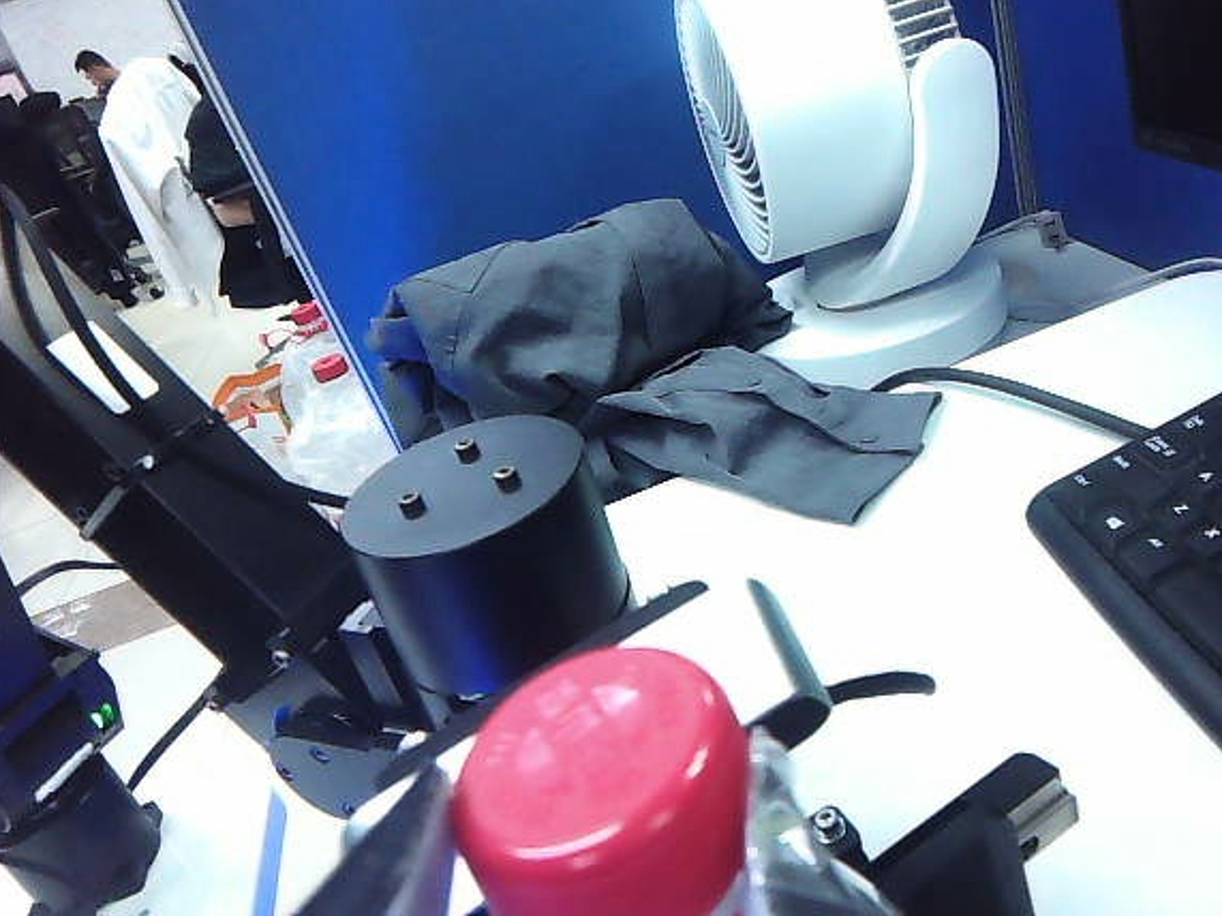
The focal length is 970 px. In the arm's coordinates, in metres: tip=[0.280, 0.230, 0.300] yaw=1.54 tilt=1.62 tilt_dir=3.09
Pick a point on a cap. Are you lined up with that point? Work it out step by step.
Cap: pixel (611, 767)
Spot straight below the gripper: (597, 777)
Offset right in the picture ≈ 0.002 m
Offset up in the picture ≈ -0.002 m
Picture right, in the arm's axes = (cos(yaw), sin(yaw)) = (cos(1.54), sin(1.54)) = (0.031, 1.000)
Picture up, in the arm's axes = (-sin(yaw), cos(yaw)) = (-1.000, 0.031)
Move = offset right · picture right + offset up · picture up = 0.002 · (0.031, 1.000) + (-0.002) · (-1.000, 0.031) = (0.002, 0.002) m
Target = tip + move = (0.280, 0.230) + (0.002, 0.002) = (0.282, 0.232) m
Distance to move = √(0.002² + 0.002²) = 0.003 m
Lined up (within 0.02 m)? 0.003 < 0.02, so yes
